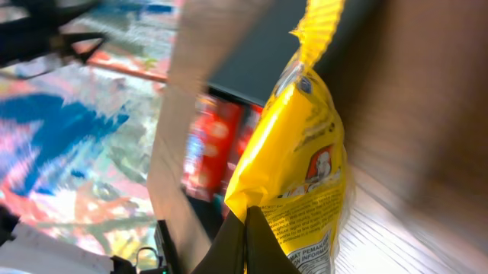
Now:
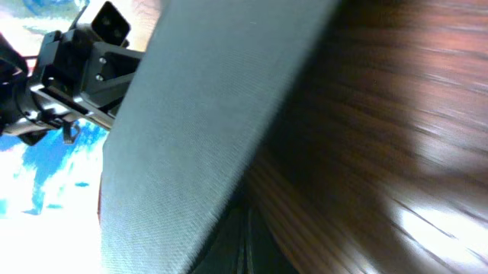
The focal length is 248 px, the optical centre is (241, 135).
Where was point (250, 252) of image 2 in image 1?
on the gripper
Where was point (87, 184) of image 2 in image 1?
[82, 175]
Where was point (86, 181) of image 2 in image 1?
[83, 172]
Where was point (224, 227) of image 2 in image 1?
on the gripper
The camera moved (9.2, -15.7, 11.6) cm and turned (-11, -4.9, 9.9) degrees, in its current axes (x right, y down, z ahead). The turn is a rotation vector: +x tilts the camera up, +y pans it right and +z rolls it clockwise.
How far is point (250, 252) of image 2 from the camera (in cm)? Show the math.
In image 1: it moves with the camera, so can't triangulate
Depth by eye ≈ 6.1 cm
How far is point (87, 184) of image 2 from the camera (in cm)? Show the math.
In image 1: (82, 175)
Lens distortion: small
With the camera's turn undone = (82, 175) rotated by (11, 4.9, -9.9) degrees = (118, 150)
Disparity in y = 150 − 184 = -34 px
Pixels from centre = 150 − 135 = 15 px
Depth = (focal length × move down − pixels from centre × move ahead) ÷ disparity = (248 × (-15.7) − 15 × 11.6) ÷ (-34) = (-3893.6 − 174) ÷ (-34) = -4067.6 ÷ (-34) = 119.6 cm
